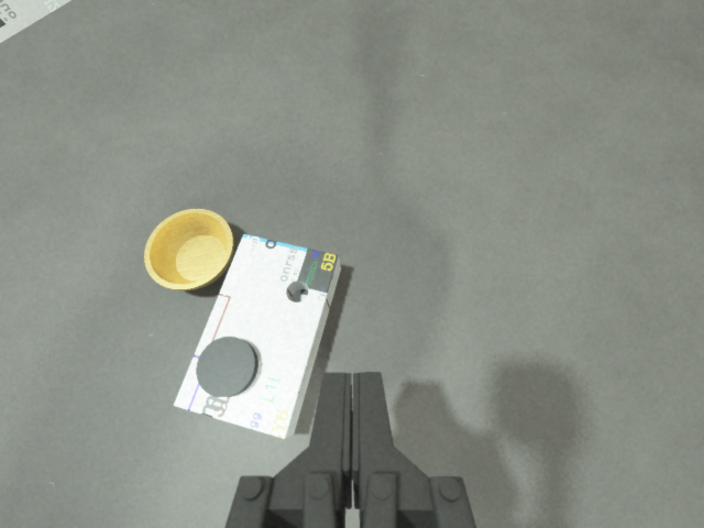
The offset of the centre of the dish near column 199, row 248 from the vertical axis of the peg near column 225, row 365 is 8 cm.
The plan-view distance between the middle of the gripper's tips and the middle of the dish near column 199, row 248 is 13 cm.
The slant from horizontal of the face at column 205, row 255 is 0°.
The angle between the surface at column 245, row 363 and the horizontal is 0°.
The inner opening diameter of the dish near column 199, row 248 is 5 cm.
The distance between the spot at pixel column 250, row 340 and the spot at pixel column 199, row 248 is 8 cm.
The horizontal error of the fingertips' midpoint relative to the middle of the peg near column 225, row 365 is 6 cm.
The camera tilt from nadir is 21°.
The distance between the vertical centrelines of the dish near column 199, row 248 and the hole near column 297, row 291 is 7 cm.
